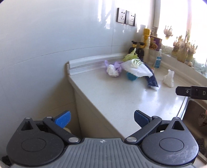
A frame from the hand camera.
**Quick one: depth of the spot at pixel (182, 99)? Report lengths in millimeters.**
299mm

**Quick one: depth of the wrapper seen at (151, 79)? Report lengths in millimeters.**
356mm

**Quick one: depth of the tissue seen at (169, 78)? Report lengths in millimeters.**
367mm

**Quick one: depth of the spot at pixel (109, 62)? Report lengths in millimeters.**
496mm

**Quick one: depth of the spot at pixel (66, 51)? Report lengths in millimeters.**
326mm

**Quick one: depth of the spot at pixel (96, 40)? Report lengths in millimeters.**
387mm

